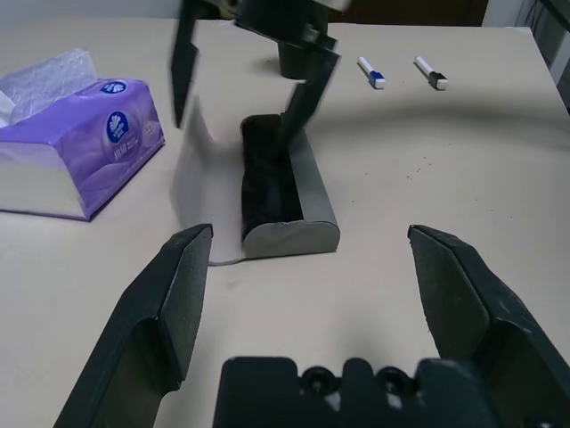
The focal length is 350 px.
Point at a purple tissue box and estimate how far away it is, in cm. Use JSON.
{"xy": [69, 155], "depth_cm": 22.9}
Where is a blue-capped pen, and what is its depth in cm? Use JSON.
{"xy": [377, 79], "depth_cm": 42.1}
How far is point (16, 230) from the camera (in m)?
0.252
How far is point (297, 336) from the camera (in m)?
0.173
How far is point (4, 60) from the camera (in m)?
0.638
